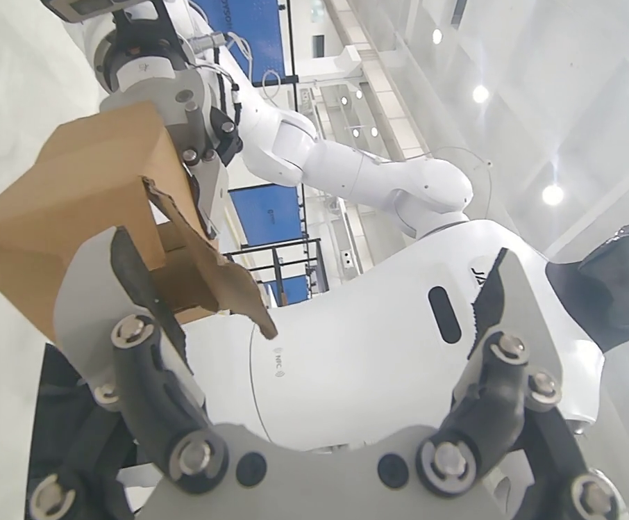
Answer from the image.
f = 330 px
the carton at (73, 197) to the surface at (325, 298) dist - 40.5 cm
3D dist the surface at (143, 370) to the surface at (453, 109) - 607.7 cm
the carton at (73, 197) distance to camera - 12.7 cm
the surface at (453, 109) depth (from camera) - 513.0 cm
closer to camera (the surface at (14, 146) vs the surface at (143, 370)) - the surface at (143, 370)
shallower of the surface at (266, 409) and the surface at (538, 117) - the surface at (266, 409)
